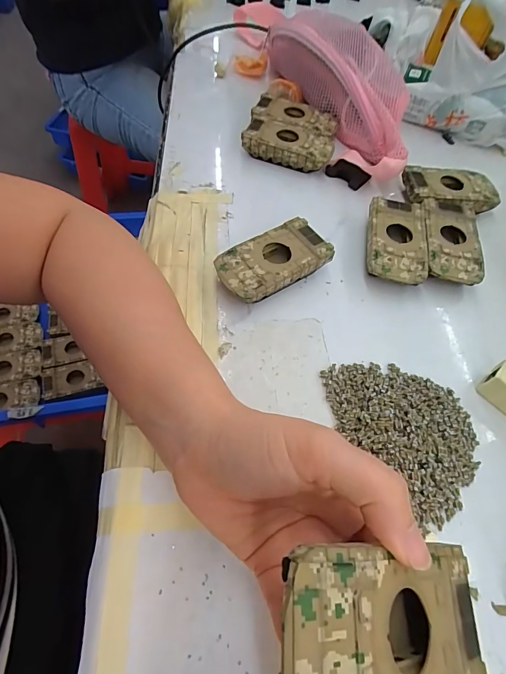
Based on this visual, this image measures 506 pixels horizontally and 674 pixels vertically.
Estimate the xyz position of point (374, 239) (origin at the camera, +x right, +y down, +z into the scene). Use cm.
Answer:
(10.9, -8.8, 32.4)

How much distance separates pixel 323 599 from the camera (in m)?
0.108

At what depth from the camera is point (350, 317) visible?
30.4 centimetres

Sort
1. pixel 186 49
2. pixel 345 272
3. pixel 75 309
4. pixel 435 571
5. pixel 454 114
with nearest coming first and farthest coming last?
pixel 435 571 → pixel 75 309 → pixel 345 272 → pixel 454 114 → pixel 186 49

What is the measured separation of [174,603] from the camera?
0.196 meters

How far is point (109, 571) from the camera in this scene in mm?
202

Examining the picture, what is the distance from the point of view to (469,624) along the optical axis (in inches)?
5.55

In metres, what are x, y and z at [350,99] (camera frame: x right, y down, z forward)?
(0.110, -0.267, 0.407)

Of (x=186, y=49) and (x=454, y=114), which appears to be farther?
(x=186, y=49)

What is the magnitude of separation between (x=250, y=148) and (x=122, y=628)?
1.383 ft

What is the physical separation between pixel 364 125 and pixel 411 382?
306mm

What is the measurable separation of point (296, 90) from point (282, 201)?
135mm

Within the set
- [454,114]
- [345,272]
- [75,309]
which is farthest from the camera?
[454,114]

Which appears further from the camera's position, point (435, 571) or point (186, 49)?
point (186, 49)

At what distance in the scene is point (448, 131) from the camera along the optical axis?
461mm

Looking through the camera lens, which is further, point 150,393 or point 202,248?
point 202,248

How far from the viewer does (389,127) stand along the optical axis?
0.383m

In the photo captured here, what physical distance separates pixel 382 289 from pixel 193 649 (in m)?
0.283

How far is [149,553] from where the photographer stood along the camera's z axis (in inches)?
8.07

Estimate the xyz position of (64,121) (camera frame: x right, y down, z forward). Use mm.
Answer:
(-701, -804, 1348)

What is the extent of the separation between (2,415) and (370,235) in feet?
1.586

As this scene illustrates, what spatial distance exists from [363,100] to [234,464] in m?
0.417

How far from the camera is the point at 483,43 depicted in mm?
431
